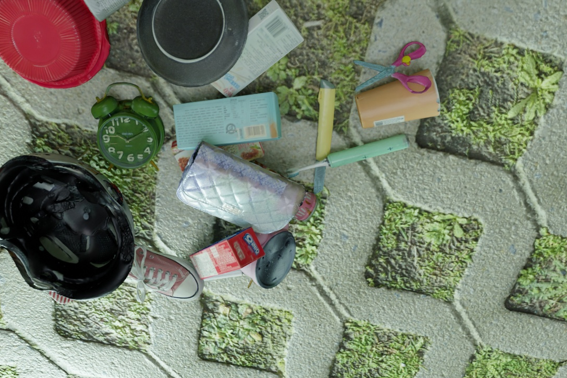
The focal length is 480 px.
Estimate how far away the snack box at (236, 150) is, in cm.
86.2
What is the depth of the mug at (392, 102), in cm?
79.5
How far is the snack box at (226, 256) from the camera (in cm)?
88.6
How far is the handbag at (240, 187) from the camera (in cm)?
80.2
